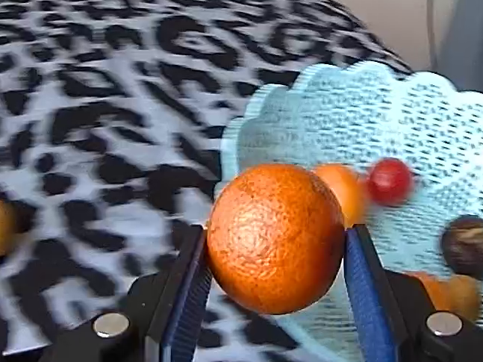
### Measure the width of the large orange near (x=275, y=228) from the image. Use cm. A rough figure will do.
3 centimeters

### Could you estimate how far the large orange near (x=275, y=228) is from the camera in cm? A rough figure will do.
11 centimeters

### How far is the dark brown fruit near (x=470, y=248) from me, looking through this camera in cm? A rough figure will do.
23 centimeters

